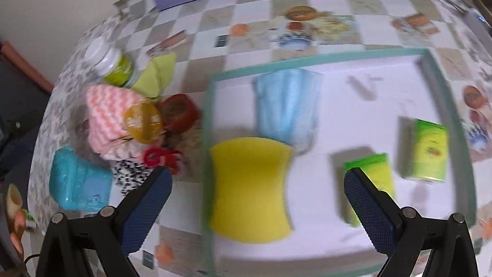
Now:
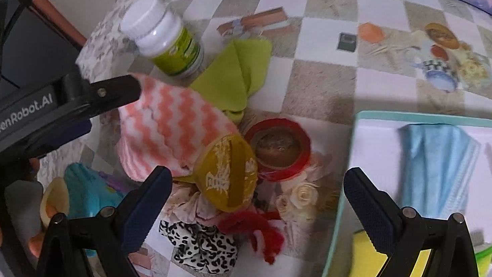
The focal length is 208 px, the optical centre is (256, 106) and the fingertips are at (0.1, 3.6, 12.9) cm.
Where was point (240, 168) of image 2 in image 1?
[148, 118]
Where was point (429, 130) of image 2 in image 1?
[269, 76]
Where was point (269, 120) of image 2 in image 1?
[171, 97]
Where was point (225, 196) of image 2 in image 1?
[139, 132]
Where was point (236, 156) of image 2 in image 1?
[145, 112]
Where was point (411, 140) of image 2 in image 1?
[257, 86]
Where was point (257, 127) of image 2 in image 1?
[164, 102]
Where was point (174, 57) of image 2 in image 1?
[118, 74]
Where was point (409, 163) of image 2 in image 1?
[259, 101]
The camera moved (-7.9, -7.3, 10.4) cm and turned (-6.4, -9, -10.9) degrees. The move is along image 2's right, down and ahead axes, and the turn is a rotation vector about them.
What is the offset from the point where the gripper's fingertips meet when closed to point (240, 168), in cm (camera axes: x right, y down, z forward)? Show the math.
Same point in image 1: (148, 118)
Lens distortion: large, but it mostly cancels out here
With the camera's turn undone = (148, 118) rotated by (6.4, 9, 10.9) degrees = (188, 78)
Disparity in y = 78 - 168 = -90 px
Pixels from centre = 78 - 106 = -28 px
Depth = (focal length · move down - pixels from centre · move ahead) / disparity = (208 · (-7.3) - (-28) · 10.4) / (-90) = (-1518.4 - (-291.2)) / (-90) = -1227.2 / (-90) = 13.6 cm
Right of the camera = (x - centre x) · depth / focal length = (240 - 256) · 13.6 / 208 = -1.0 cm
Down from the camera = (y - centre y) · depth / focal length = (168 - 106) · 13.6 / 208 = 4.1 cm
From the fingertips = (right, down, depth) - fingertips = (-1.0, 4.1, 13.6) - (0.1, 3.6, 12.9) = (-1.1, 0.5, 0.7) cm
Between the fingers? maybe
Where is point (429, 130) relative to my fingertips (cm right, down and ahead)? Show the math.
Same point in image 1: (269, 76)
Lens distortion: too large to triangulate
Depth ≈ 12.1 cm
Right of the camera ≈ 13.8 cm
Down from the camera ≈ 1.9 cm
From the fingertips = (right, down, depth) - fingertips = (13.8, 1.9, 12.1) - (0.1, 3.6, 12.9) = (13.7, -1.7, -0.8) cm
Between the fingers? no
